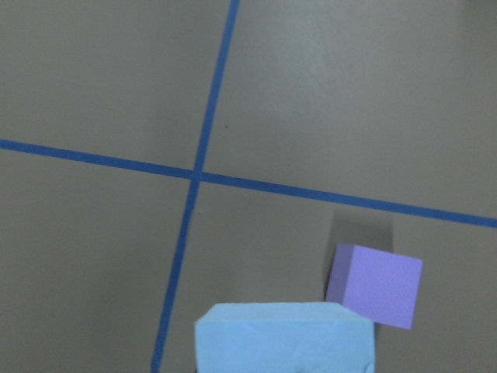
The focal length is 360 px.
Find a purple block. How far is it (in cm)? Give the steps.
Position in the image: (375, 283)
Edges: (331, 275), (416, 294)
Size in the image = √((416 − 331)² + (294 − 275)²) = 87 px
True size ≈ 7.3 cm
Distance from the camera = focal length × true size / size in the image = 360 × 7.3 / 87 = 30.2 cm
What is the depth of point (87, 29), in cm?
38.4
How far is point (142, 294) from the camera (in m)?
0.355
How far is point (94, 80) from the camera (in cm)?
37.9
